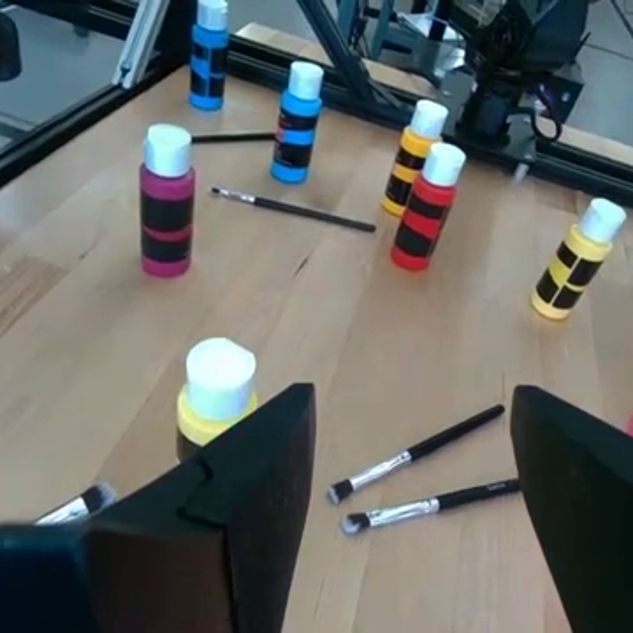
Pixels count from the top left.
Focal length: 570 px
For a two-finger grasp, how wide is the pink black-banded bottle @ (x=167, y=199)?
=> Something like 3.3 centimetres.
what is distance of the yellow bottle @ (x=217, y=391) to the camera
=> About 22.4 centimetres.
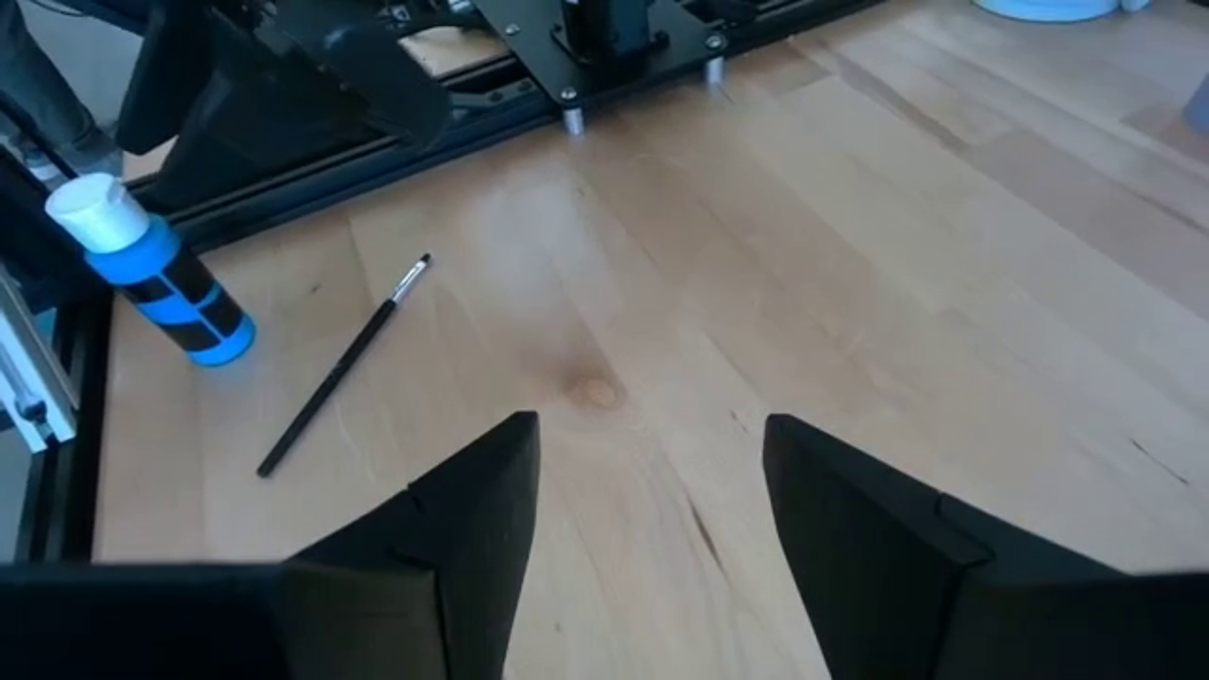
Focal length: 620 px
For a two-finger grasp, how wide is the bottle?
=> Something like 3.4 centimetres.
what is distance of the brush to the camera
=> About 29.9 centimetres.
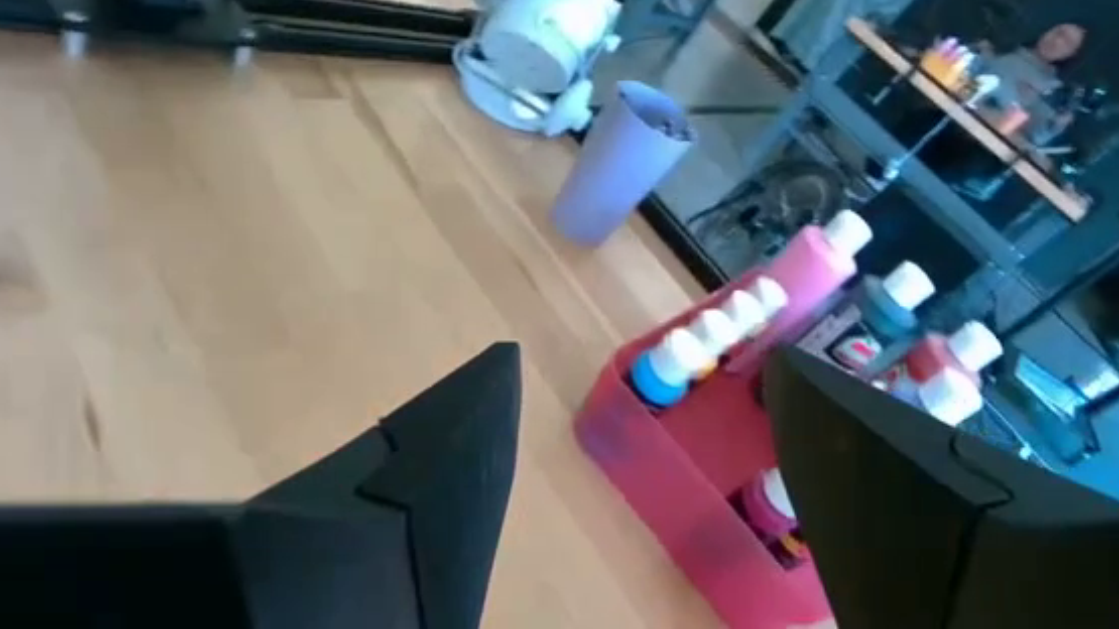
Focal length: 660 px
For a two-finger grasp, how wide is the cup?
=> Something like 6.7 centimetres.
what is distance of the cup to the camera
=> About 51.9 centimetres.
